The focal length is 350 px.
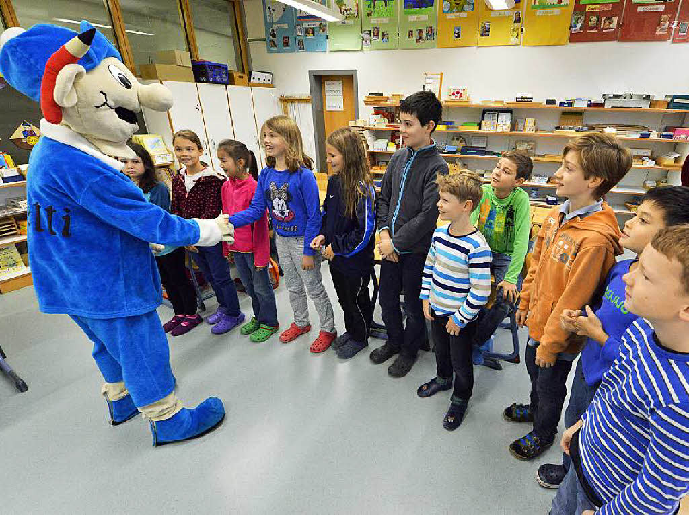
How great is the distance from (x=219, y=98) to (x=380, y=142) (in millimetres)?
2278

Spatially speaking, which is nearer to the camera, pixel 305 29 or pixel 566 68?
pixel 566 68

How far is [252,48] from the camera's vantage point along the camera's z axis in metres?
5.59

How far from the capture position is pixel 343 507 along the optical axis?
4.61 ft

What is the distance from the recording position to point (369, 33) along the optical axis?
15.9ft

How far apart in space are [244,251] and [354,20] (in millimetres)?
4174

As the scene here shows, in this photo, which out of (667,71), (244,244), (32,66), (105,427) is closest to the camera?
(32,66)

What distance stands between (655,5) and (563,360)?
4564mm

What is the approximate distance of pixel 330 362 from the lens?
2221mm

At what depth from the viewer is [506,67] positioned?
14.4 feet

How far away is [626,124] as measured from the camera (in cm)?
416

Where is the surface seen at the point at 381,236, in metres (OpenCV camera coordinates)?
(0.20, -0.11, 1.93)

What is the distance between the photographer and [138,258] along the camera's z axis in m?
1.42

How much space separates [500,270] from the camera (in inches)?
79.7

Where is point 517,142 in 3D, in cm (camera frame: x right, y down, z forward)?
(227, -150, 462)

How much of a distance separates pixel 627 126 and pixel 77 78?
5.20m

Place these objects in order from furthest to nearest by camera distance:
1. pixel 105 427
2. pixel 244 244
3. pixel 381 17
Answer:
pixel 381 17
pixel 244 244
pixel 105 427

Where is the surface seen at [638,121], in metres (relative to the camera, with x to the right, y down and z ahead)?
(3.43, -1.59, 4.12)

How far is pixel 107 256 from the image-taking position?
4.37 feet

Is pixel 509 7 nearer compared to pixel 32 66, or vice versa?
pixel 32 66

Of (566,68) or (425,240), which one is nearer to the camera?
(425,240)

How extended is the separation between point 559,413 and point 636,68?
4.44 metres

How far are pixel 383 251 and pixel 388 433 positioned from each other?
900 millimetres
